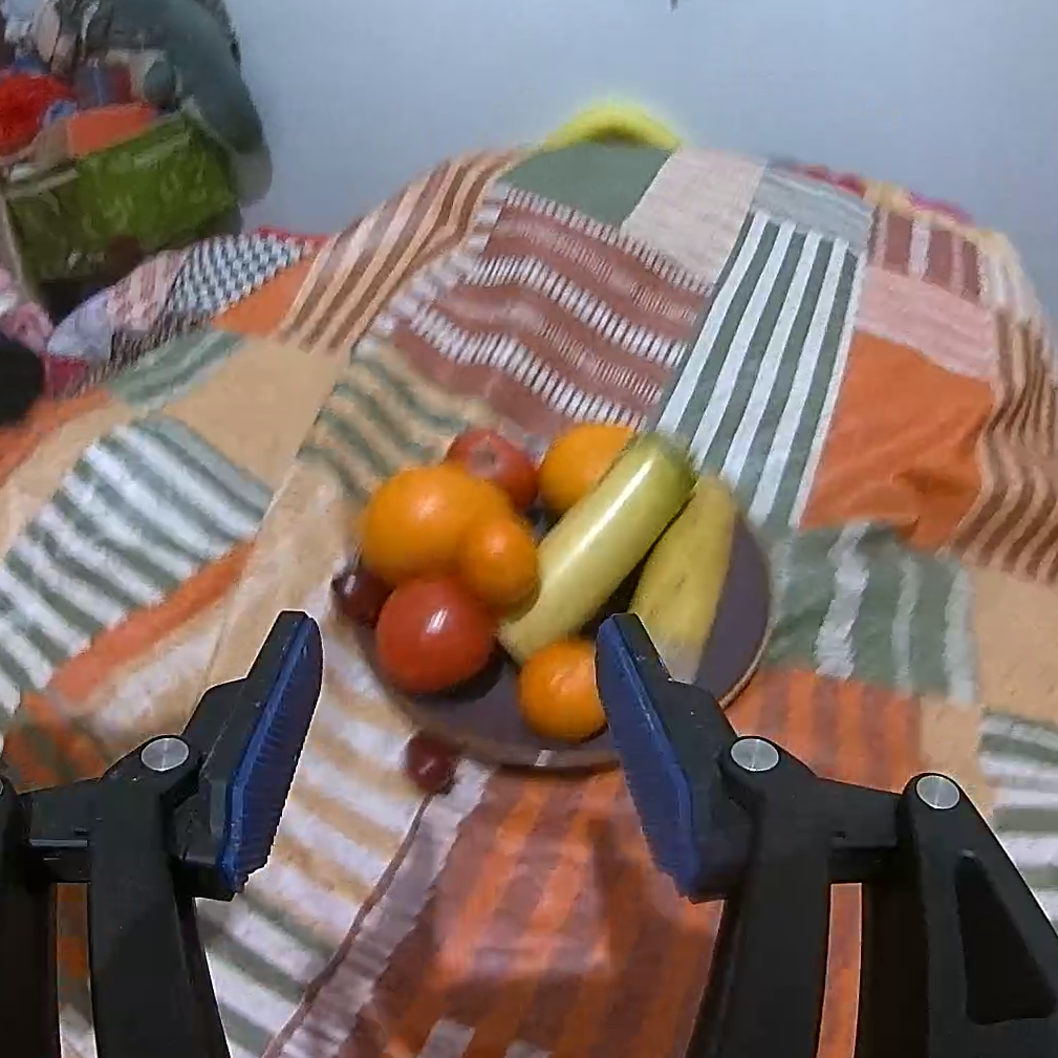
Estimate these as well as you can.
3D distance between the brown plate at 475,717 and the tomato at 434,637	3.8 cm.
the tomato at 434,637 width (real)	4.5 cm.
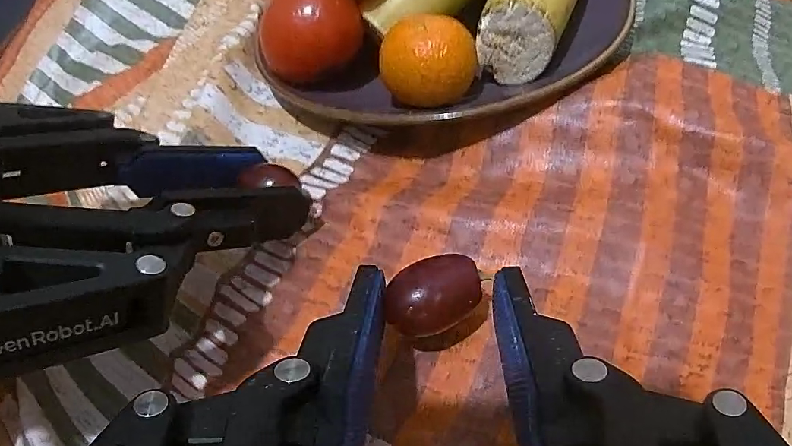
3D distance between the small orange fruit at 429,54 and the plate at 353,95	4.5 cm.
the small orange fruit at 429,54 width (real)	3.7 cm.
